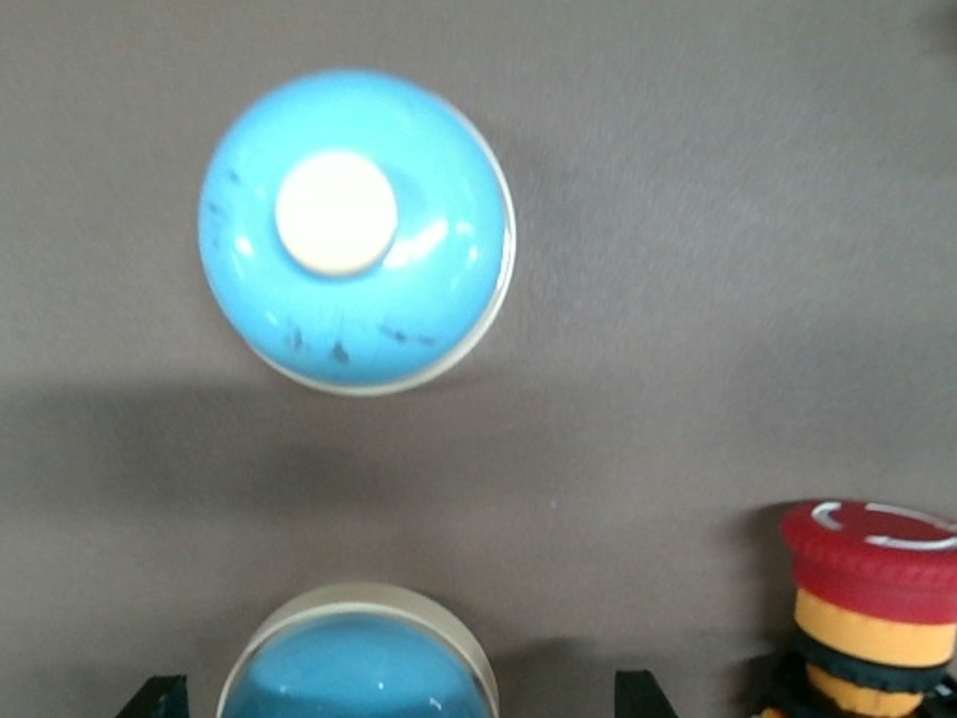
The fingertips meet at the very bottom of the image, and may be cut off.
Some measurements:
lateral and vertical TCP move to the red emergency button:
9cm to the right and 4cm up
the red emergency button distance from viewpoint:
13cm
